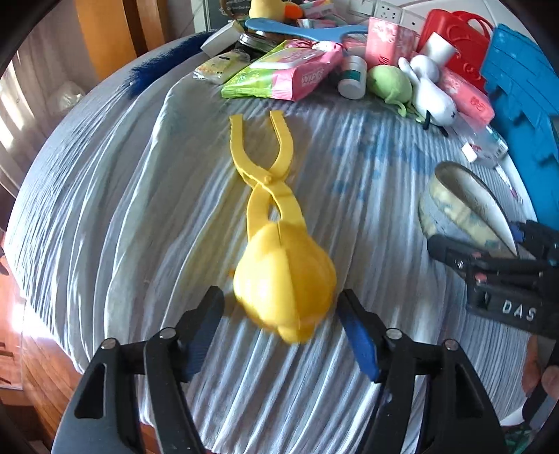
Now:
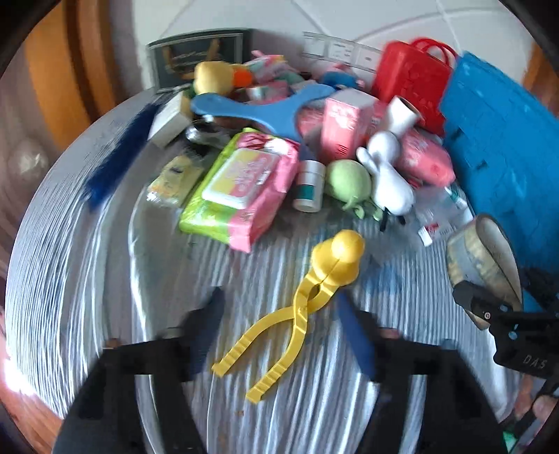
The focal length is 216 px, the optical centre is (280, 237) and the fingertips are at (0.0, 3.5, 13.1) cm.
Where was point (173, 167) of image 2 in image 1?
[220, 56]
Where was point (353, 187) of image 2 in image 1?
[394, 79]
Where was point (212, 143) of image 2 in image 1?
[262, 48]
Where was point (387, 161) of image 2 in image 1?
[428, 77]
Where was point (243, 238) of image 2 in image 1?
[286, 84]
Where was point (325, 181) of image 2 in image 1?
[368, 76]
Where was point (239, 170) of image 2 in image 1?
[286, 53]
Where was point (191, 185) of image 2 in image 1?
[236, 71]
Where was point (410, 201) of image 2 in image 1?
[451, 108]
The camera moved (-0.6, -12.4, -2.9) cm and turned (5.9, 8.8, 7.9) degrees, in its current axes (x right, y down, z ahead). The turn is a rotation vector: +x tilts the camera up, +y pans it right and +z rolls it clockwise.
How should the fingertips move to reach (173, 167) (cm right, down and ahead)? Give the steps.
In image 1: (220, 56)
Lens distortion: too large to triangulate
Estimated depth ~ 25.1 cm
Right of the camera ~ -14.3 cm
Down from the camera ~ -9.2 cm
Offset = (right, down, depth) - fingertips = (-14.3, -9.2, 25.1) - (0.0, 3.5, 13.1) = (-14.3, -12.7, 12.0) cm
Would closing now pinch that exact spot? no
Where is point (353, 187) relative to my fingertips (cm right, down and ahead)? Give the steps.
In image 1: (394, 79)
Lens distortion: too large to triangulate
Estimated depth ~ 25.1 cm
Right of the camera ~ 9.0 cm
Down from the camera ~ -6.1 cm
Offset = (right, down, depth) - fingertips = (9.0, -6.1, 25.1) - (0.0, 3.5, 13.1) = (9.0, -9.6, 12.0) cm
Would closing now pinch that exact spot? no
